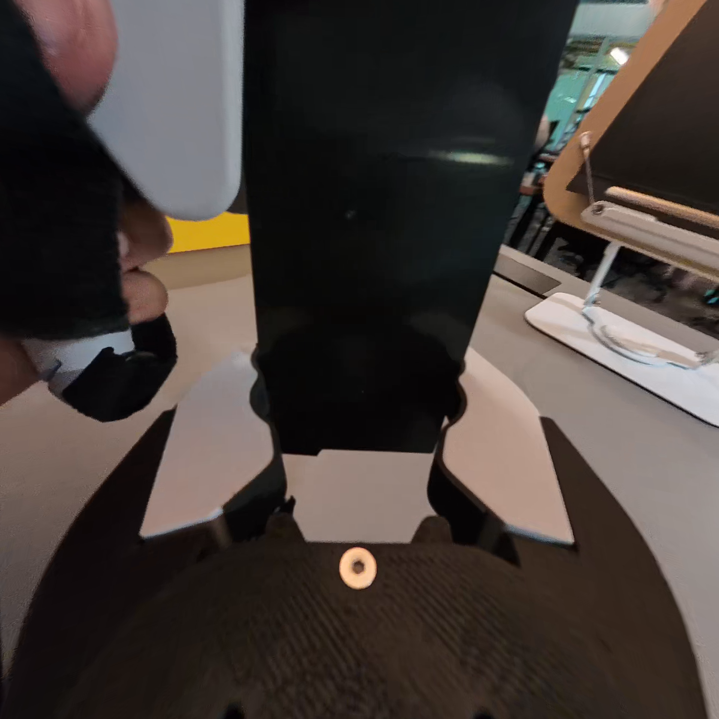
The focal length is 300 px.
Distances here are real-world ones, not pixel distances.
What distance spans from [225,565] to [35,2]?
0.089 meters

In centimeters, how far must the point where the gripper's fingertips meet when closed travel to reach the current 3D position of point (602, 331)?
40.4

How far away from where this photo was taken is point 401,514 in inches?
7.15

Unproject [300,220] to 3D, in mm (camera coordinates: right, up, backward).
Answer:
(-15, 36, -79)

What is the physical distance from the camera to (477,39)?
0.202ft

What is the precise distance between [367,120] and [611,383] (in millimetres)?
381

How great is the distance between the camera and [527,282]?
505 mm

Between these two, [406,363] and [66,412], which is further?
[66,412]

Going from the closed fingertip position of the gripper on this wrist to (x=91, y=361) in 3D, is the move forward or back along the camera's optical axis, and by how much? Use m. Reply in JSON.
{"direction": "back", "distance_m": 0.051}

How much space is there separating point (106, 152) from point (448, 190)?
7.4 centimetres

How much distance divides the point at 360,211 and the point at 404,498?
17.0 centimetres

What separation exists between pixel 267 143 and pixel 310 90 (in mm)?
14

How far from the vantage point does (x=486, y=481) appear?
2.74 inches

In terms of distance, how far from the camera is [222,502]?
6.4 cm

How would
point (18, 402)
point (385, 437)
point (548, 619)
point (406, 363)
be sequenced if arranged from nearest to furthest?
point (548, 619) → point (406, 363) → point (385, 437) → point (18, 402)

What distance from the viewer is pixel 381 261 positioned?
0.279ft

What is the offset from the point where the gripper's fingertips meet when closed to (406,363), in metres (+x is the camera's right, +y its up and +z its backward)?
(0.017, -0.008, 0.042)

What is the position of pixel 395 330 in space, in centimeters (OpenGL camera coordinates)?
(1.1, 0.9, -9.7)

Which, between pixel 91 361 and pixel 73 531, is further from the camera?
pixel 91 361

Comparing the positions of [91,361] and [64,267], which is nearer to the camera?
[64,267]

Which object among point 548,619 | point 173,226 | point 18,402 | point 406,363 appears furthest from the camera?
point 173,226

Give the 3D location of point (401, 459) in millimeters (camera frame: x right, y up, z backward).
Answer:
(29, -69, -210)

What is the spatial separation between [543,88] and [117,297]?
0.333ft

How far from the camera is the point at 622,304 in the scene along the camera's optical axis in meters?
0.505

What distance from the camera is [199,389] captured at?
0.096 meters

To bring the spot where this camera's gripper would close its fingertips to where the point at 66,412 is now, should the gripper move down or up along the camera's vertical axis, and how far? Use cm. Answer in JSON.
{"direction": "down", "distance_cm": 4.1}

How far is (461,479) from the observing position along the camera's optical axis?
0.229 ft
